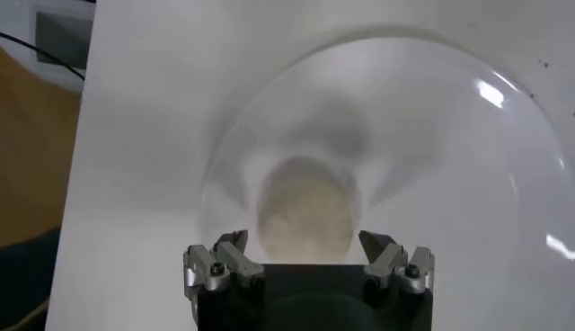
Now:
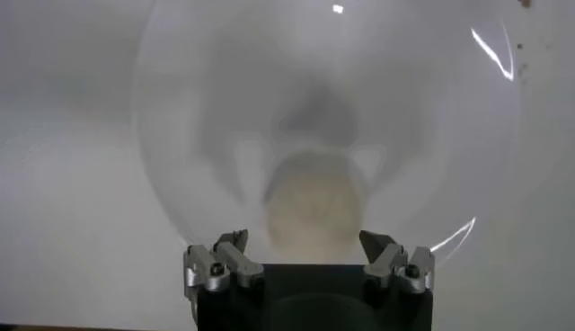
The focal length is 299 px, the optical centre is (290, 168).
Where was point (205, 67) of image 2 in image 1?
[262, 182]
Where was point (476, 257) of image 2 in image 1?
out of view
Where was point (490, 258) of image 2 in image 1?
out of view
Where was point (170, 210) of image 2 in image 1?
hidden
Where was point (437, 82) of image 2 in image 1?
[489, 197]
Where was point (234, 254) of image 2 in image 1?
on the gripper
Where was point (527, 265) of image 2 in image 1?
out of view
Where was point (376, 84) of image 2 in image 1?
[427, 198]
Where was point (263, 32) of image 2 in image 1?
[318, 150]
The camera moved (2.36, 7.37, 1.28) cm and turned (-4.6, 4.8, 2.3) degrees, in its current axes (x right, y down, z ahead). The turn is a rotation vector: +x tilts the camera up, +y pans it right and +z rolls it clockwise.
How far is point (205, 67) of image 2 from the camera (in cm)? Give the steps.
Match in image 1: (262, 182)
Lens distortion: small
With the camera's turn undone = (262, 182) rotated by (4.6, -4.8, -2.3) degrees = (237, 160)
Shift in y = 160 − 67 = 93 px
Pixels from centre = 160 − 168 = -8 px
Depth = (focal length × move down − pixels from centre × move ahead) / shift = (299 × 7.37 − (-8) × 1.28) / 93 = (2203.63 − (-10.24)) / 93 = 2213.87 / 93 = 23.8 cm
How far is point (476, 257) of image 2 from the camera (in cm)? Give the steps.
Match in image 1: out of view, so can't triangulate
Estimated depth ≈ 29.9 cm
